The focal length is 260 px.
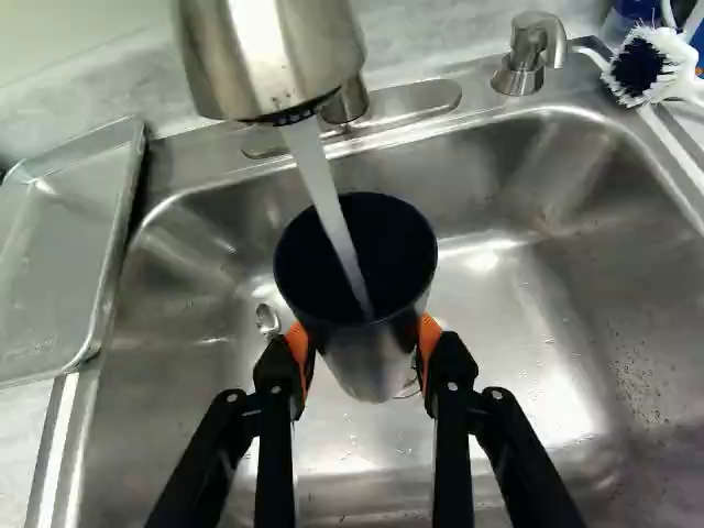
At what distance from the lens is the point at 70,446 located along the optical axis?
0.21 metres

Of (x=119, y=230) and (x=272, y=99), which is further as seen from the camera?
(x=119, y=230)

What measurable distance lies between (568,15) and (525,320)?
15.30 inches

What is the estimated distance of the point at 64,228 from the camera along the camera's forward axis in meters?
0.32

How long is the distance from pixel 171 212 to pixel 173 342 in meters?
0.16

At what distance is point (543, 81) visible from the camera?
28.7 cm

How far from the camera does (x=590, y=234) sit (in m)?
0.32

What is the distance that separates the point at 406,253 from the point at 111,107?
44.4cm

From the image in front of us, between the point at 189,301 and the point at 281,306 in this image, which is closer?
the point at 189,301

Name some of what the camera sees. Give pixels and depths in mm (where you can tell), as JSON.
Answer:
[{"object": "sink", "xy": [528, 329], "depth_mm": 379}, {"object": "water stream", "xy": [323, 198]}, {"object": "cup", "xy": [386, 265], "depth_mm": 150}, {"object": "tray", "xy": [56, 253]}]

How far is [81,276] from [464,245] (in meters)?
0.50

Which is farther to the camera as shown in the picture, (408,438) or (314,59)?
(408,438)

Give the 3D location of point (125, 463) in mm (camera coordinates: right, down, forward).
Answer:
(-222, 177, 240)

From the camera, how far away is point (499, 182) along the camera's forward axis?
352mm

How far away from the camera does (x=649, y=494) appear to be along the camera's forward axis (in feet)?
0.80

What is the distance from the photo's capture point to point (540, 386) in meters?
0.35

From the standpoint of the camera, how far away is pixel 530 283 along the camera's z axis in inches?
15.71

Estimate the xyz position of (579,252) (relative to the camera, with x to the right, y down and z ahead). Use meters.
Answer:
(0.283, -0.030, 0.342)
